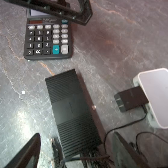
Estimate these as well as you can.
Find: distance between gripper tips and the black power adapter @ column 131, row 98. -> About 14.8 centimeters
